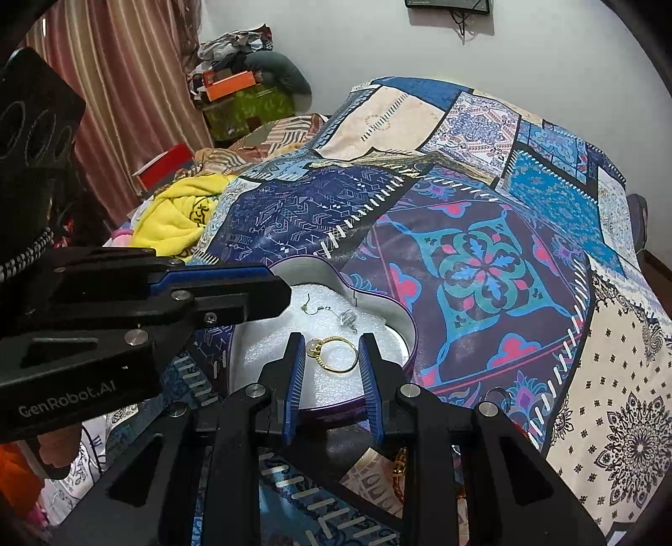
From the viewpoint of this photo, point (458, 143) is 41 centimetres away.
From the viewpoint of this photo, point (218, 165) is 75 centimetres away.
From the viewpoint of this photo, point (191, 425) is 6 centimetres away.
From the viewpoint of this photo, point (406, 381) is 9 centimetres away.
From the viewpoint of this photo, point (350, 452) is 12 centimetres away.
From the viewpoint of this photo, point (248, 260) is 21 centimetres away.
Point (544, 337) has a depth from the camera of 13 centimetres.
